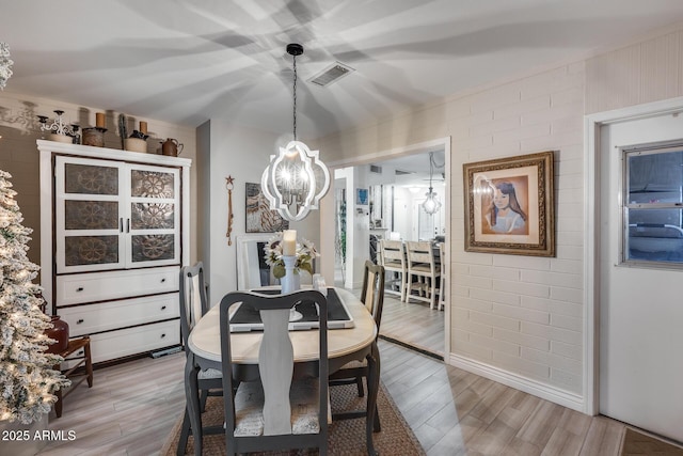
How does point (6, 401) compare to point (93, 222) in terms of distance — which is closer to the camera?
point (6, 401)

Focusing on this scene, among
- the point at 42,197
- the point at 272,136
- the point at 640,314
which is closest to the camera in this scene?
the point at 640,314

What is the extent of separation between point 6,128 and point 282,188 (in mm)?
2751

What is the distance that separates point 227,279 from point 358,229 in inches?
128

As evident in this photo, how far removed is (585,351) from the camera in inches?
89.5

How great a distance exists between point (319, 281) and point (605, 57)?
8.08ft

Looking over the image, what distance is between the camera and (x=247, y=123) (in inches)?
152

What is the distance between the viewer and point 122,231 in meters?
3.10

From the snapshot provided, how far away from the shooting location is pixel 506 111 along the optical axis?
266 centimetres

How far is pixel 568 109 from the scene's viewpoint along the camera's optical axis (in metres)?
2.36

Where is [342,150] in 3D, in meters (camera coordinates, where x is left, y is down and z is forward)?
(-0.01, -1.00, 4.15)

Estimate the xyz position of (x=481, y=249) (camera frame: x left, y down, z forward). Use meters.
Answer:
(-1.22, 0.19, 2.82)

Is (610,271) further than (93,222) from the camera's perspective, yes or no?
No

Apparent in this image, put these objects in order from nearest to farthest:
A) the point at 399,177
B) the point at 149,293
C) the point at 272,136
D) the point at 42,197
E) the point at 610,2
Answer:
1. the point at 610,2
2. the point at 42,197
3. the point at 149,293
4. the point at 272,136
5. the point at 399,177

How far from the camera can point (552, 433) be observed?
2084 millimetres

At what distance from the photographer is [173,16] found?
185 centimetres

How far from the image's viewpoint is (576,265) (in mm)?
2326

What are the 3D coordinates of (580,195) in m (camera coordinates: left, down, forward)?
(-1.70, -0.23, 2.31)

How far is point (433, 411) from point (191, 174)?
3607 mm

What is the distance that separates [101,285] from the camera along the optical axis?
3.00m

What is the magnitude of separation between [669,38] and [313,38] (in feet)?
7.09

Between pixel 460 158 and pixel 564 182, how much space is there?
33.6 inches
